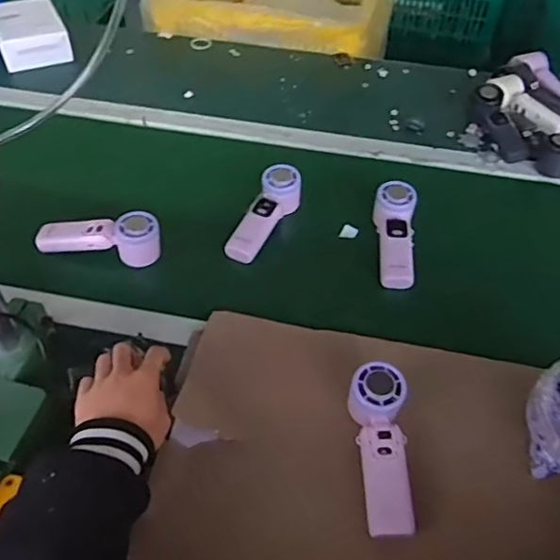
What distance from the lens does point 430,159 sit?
93.8cm

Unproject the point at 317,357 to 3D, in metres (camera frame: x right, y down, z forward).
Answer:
(0.044, 0.092, 0.672)

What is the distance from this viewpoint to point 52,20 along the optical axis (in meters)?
1.108

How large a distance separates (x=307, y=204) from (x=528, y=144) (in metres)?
0.391

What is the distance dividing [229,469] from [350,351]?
7.94 inches

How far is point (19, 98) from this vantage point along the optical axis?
1.056m

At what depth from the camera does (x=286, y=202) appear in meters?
0.820

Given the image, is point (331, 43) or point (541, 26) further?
point (541, 26)

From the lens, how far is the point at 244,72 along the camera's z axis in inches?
43.70

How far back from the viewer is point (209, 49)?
1.171 meters

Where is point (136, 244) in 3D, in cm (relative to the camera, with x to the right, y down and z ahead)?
(-18.9, -4.6, 74.4)

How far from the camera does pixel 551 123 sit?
968mm

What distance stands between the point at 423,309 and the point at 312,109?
47.3 centimetres

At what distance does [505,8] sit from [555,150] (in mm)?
992

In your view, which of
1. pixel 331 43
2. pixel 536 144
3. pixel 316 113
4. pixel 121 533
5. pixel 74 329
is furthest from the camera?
pixel 331 43

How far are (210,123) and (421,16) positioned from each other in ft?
3.385

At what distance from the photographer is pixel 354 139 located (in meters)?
0.947

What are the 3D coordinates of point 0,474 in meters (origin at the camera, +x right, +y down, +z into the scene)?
(-0.252, 0.176, 0.511)

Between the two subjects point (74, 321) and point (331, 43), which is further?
point (331, 43)

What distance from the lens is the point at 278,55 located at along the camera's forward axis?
1162mm

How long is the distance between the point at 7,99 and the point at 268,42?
517 mm

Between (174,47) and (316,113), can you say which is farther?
(174,47)

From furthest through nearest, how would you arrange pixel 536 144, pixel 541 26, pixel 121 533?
pixel 541 26, pixel 536 144, pixel 121 533
